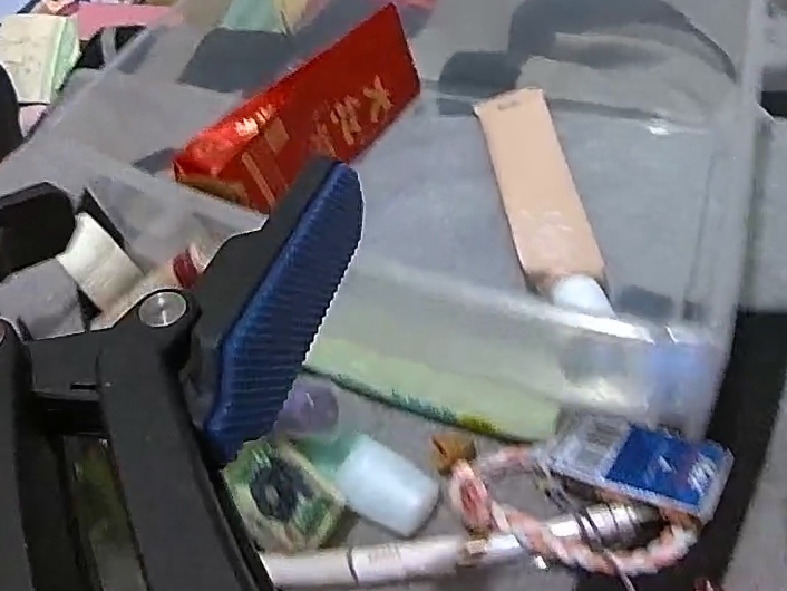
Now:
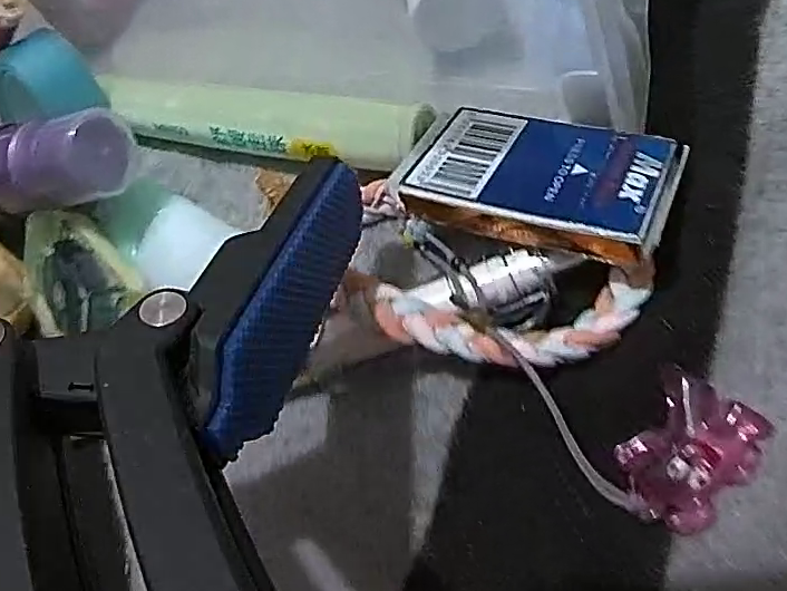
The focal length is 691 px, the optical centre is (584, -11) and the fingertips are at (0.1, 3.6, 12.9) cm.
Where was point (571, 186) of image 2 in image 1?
[660, 475]
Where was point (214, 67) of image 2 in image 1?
[398, 347]
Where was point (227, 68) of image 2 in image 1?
[410, 351]
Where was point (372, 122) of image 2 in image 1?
[523, 409]
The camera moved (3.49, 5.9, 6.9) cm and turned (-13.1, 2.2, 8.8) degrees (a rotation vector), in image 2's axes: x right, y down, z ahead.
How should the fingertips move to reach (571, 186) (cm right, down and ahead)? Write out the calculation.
Match in image 1: (660, 475)
Lens distortion: too large to triangulate
Depth by eye ≈ 11.8 cm
Right of the camera = (x − centre x) × depth ÷ focal length = (571 − 584) × 11.8 ÷ 691 = -0.2 cm
Down from the camera = (y − centre y) × depth ÷ focal length = (186 − (-11)) × 11.8 ÷ 691 = 3.4 cm
Offset = (right, down, depth) − fingertips = (-0.2, 3.4, 11.8) − (0.1, 3.6, 12.9) = (-0.3, -0.2, -1.1) cm
Would the fingertips close on that exact spot? yes
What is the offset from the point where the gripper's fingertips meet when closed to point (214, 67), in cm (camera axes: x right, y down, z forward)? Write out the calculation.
Match in image 1: (398, 347)
Lens distortion: too large to triangulate
Depth by eye ≈ 14.8 cm
Right of the camera ≈ -8.9 cm
Down from the camera ≈ 1.9 cm
Offset = (right, down, depth) − fingertips = (-8.9, 1.9, 14.8) − (0.1, 3.6, 12.9) = (-9.0, -1.7, 1.9) cm
Would the fingertips close on that exact spot? no
